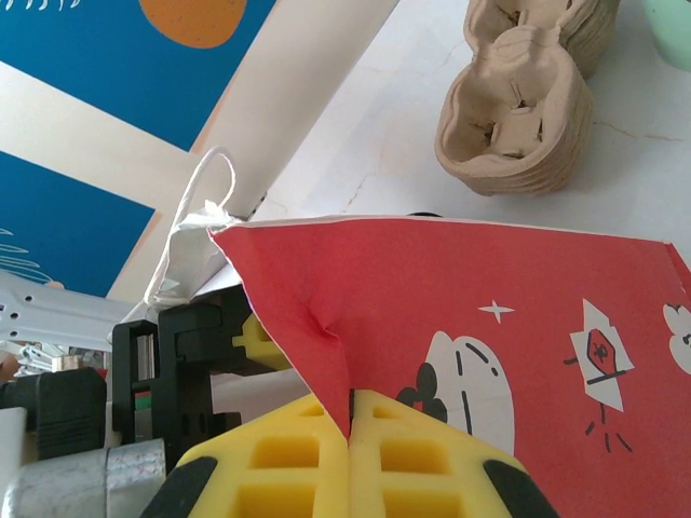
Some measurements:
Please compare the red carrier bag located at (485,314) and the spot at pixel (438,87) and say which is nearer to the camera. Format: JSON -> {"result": "red carrier bag located at (485,314)"}
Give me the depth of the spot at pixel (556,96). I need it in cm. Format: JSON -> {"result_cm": 29.7}
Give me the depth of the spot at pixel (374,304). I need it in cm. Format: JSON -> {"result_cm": 11.6}
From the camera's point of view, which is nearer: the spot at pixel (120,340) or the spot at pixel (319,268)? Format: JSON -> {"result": "spot at pixel (319,268)"}
